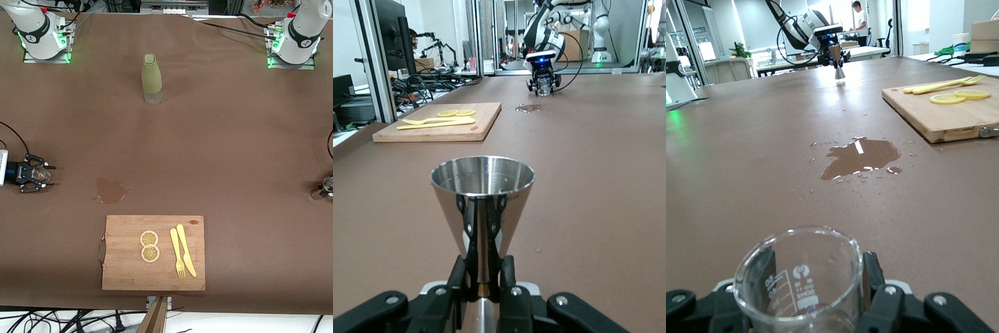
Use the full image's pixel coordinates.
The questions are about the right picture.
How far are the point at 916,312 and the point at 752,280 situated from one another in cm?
7.3

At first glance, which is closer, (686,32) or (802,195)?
(802,195)

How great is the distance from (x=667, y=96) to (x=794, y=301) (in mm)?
1040

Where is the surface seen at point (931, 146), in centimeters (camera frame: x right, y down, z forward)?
(12.5, -2.6, 33.7)

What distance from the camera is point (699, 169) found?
0.384 m

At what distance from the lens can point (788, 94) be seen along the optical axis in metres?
0.886

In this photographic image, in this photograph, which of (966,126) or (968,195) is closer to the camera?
(968,195)

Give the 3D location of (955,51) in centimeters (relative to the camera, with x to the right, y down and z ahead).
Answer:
(61.0, -57.3, 131.3)

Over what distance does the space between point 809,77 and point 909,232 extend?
1.116m

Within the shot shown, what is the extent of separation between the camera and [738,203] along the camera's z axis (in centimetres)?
27.8

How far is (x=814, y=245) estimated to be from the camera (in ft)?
0.451

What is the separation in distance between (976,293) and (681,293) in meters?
0.147

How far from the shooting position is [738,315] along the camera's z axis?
0.301ft

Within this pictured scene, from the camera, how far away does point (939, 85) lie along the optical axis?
1.783 ft

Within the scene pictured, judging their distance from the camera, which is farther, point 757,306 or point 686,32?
point 686,32

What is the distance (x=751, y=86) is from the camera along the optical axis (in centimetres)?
124.7

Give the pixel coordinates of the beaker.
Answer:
(799, 278)

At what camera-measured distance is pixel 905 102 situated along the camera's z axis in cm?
48.8
